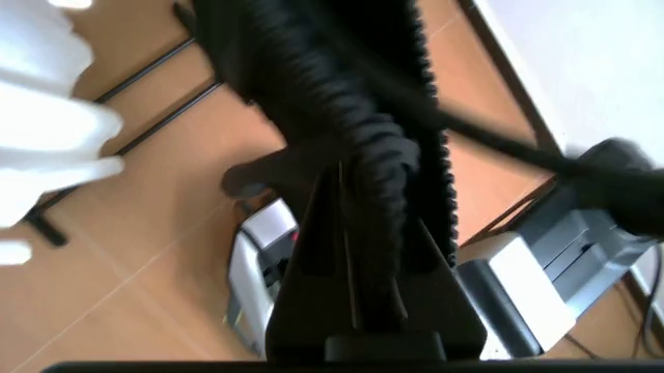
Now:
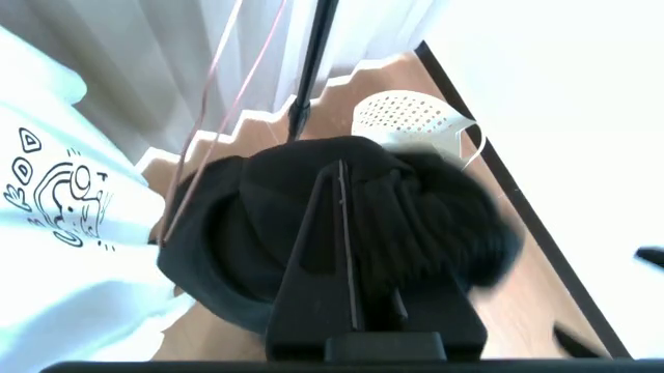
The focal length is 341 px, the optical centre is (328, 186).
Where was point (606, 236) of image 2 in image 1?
[531, 60]
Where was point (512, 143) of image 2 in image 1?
out of view
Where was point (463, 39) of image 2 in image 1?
out of view
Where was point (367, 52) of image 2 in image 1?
out of view
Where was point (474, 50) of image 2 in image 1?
out of view
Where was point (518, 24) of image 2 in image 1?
out of view
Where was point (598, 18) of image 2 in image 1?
out of view
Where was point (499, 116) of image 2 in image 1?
out of view
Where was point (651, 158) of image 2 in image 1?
out of view
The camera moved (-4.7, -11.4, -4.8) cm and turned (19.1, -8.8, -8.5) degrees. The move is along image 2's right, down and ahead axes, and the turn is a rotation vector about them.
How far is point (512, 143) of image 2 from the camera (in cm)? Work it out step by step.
Same point in image 1: out of view, so can't triangulate
Depth ≈ 144.1 cm
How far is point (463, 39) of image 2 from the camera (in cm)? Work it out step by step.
Same point in image 1: out of view, so can't triangulate
Depth ≈ 143.1 cm
